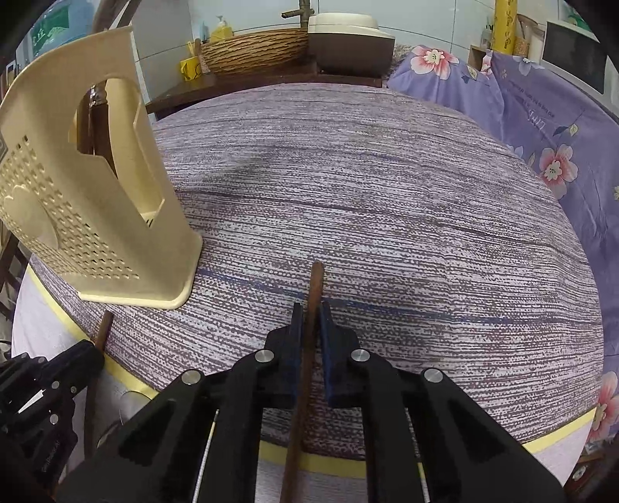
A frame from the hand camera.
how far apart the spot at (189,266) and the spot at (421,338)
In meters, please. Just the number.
0.15
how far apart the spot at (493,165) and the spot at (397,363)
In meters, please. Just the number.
0.27
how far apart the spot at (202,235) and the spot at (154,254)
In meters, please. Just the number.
0.06
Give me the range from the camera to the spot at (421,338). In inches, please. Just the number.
5
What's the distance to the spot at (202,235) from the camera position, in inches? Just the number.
7
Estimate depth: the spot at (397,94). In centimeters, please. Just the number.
35
